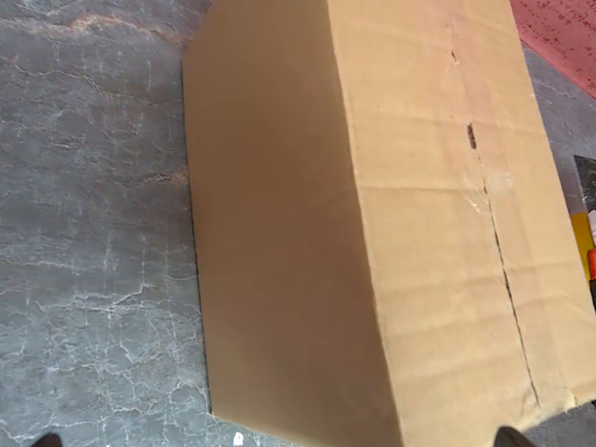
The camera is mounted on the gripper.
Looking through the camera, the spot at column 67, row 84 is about 25.8 cm away.
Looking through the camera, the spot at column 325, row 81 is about 15.8 cm away.
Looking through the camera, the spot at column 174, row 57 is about 30.2 cm away.
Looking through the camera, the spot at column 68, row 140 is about 25.1 cm away.
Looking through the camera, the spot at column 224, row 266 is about 23.9 cm away.
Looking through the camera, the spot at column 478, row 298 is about 16.2 cm away.
